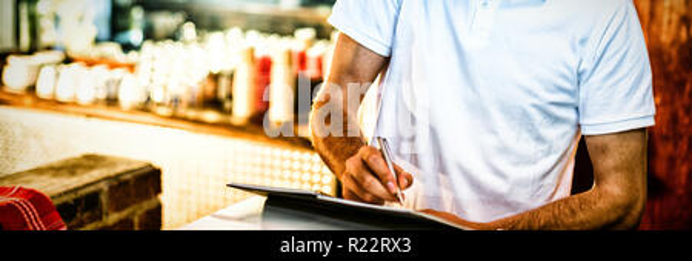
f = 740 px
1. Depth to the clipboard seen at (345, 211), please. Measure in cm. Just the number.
99.2
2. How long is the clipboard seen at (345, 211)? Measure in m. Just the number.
0.328
